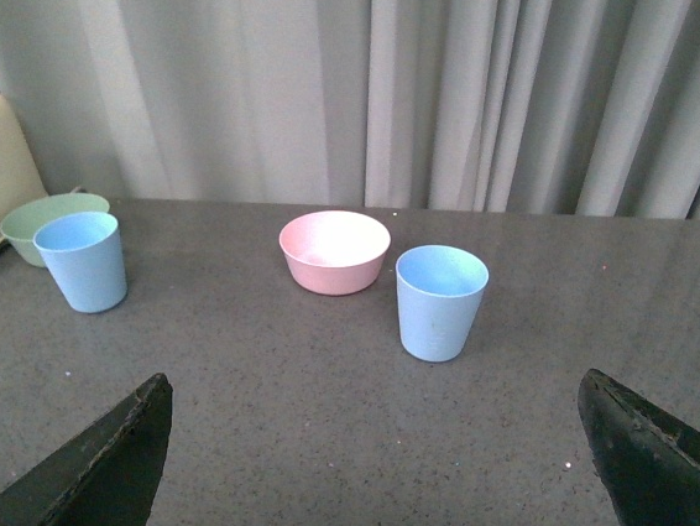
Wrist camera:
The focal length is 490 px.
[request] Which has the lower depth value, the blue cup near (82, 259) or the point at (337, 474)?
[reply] the point at (337, 474)
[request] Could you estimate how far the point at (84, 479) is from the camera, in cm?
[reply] approximately 6.7 cm
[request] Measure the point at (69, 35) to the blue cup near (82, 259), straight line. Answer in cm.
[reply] approximately 35.7 cm
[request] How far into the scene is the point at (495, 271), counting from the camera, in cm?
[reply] approximately 57.3 cm
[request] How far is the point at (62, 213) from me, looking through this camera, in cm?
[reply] approximately 62.9 cm
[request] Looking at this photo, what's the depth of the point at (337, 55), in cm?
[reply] approximately 59.0 cm
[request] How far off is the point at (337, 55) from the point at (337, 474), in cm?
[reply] approximately 46.7 cm
